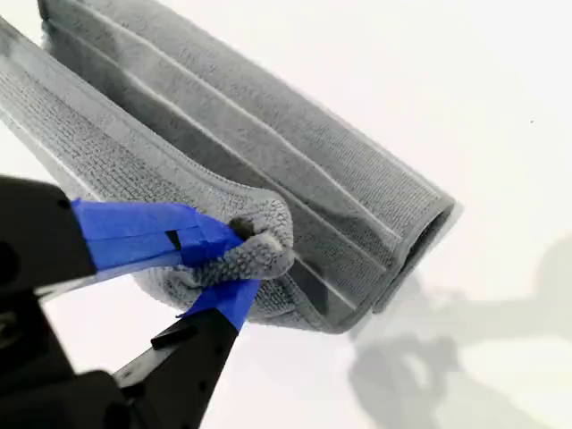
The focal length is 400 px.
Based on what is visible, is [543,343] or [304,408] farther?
[304,408]

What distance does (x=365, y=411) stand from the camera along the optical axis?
225 mm

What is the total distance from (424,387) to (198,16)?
9.25 inches

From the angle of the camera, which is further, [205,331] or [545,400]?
[545,400]

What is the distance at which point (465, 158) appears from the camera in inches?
6.87

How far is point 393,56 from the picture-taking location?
0.595ft

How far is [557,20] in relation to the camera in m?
0.149

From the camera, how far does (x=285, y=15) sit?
0.676ft

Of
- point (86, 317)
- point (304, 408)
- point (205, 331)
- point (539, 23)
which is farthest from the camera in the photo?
point (86, 317)

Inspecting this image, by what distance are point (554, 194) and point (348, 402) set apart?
0.495 ft

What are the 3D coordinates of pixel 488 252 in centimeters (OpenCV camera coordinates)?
(8.7, 1.7, 17.7)

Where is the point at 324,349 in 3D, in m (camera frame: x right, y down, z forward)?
(0.020, 0.076, 0.229)

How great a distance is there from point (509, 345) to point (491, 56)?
124mm

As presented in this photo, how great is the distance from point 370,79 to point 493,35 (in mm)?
52

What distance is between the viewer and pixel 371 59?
18.7cm

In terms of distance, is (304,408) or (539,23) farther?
(304,408)

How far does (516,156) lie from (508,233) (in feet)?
0.106

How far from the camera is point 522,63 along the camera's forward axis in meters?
0.157

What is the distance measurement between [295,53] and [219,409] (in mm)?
244

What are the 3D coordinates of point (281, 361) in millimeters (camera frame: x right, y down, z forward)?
(-4, 90, 246)

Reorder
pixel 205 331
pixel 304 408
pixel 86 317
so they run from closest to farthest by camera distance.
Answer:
pixel 205 331 < pixel 304 408 < pixel 86 317

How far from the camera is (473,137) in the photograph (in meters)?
0.171

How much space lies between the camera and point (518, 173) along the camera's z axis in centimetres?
16.5
